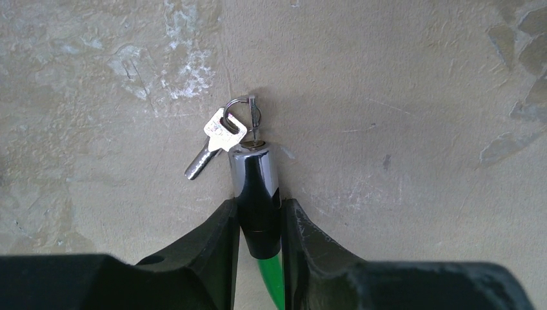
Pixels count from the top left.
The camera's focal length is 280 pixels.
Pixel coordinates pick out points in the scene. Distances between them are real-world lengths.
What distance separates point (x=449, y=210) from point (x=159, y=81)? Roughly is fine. About 17 centimeters
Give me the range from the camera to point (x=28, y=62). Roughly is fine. About 13 centimeters
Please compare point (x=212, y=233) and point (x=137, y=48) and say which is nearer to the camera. Point (x=212, y=233)
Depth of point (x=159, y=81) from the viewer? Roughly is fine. About 13 centimeters
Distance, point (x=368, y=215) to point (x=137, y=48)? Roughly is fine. About 15 centimeters
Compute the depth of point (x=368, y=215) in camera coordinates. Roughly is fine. About 16 centimeters
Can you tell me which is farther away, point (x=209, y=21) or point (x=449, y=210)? Point (x=449, y=210)
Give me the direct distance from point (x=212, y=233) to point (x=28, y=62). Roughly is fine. About 12 centimeters
